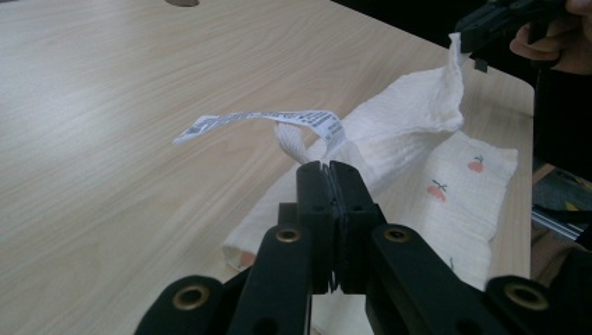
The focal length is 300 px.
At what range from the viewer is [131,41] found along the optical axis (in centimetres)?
35.1

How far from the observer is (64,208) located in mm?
196

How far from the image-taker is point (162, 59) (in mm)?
336

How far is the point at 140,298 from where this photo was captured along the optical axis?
6.64 inches

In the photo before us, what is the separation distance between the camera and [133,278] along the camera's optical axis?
0.175 m

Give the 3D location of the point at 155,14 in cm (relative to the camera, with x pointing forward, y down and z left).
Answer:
(40.6, -20.7, 19.0)

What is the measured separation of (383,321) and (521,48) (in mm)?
364

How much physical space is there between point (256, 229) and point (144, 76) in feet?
0.713

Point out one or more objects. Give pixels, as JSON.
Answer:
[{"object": "white care label", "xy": [310, 117]}]

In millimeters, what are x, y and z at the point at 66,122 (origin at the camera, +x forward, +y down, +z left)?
(247, -38, 189)

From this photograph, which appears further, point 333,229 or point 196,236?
point 196,236

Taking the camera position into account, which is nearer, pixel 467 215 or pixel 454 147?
pixel 467 215

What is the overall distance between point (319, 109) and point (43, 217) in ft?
0.808

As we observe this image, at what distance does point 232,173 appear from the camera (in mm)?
242

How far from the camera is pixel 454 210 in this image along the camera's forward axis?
0.260 meters

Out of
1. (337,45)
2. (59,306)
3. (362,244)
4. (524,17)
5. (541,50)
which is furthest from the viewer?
(337,45)

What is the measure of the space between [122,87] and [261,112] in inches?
5.37

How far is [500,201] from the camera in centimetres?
27.8
